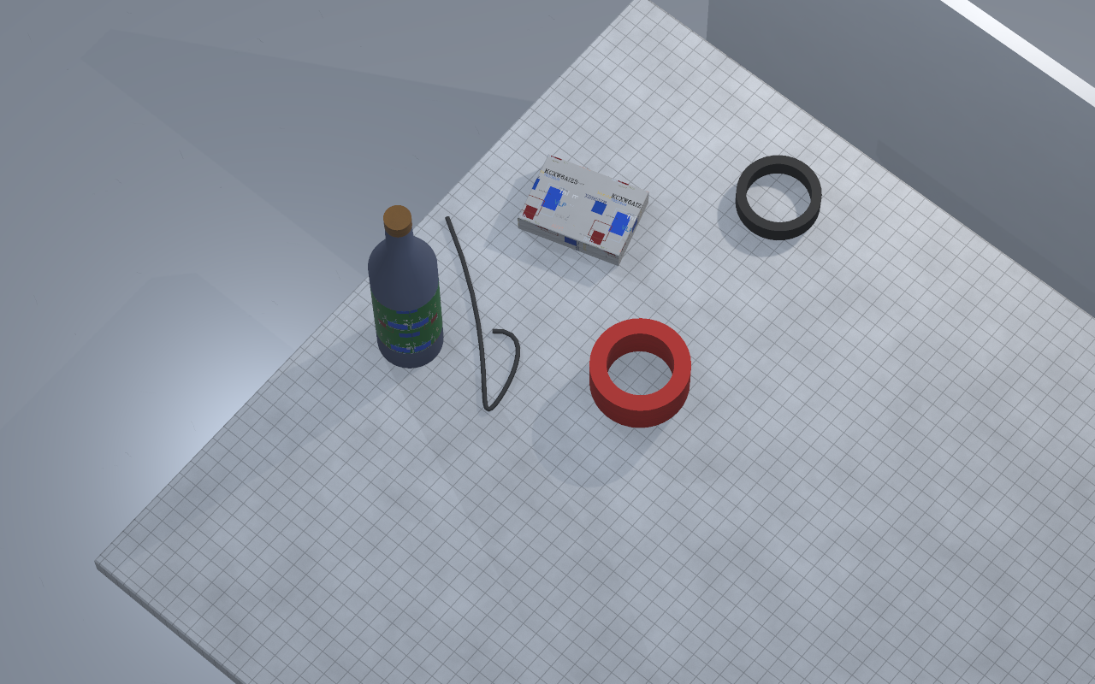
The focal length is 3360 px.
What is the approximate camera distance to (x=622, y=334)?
12.371 feet

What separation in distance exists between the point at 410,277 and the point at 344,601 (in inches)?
14.53

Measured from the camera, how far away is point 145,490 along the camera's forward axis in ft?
14.46

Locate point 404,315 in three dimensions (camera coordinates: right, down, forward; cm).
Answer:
(-15.7, -2.9, 368.2)

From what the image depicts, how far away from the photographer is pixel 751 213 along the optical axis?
386.1 centimetres

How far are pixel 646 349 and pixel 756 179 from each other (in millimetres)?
256

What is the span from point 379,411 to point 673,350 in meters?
0.34

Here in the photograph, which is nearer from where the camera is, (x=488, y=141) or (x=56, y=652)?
(x=56, y=652)

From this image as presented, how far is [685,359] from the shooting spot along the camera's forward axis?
12.326ft

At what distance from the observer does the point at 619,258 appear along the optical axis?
384.8 centimetres

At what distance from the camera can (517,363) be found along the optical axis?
3804 mm

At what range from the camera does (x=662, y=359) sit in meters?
3.81

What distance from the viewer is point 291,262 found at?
454.6 cm

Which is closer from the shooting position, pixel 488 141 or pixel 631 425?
pixel 631 425

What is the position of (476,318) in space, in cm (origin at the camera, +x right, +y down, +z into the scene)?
(-8.0, -2.7, 382.8)

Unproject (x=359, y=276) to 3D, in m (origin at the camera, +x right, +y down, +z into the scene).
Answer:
(-0.254, -0.088, 4.536)

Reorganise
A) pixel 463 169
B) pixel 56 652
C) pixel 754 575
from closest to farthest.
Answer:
pixel 754 575
pixel 56 652
pixel 463 169

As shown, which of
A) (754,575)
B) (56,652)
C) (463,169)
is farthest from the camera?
(463,169)

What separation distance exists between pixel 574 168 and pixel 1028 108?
53.5cm

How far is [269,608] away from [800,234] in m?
0.75

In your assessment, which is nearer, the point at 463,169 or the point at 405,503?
the point at 405,503

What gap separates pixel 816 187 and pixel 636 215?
0.21m

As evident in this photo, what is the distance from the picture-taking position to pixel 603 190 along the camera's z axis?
3.87 m
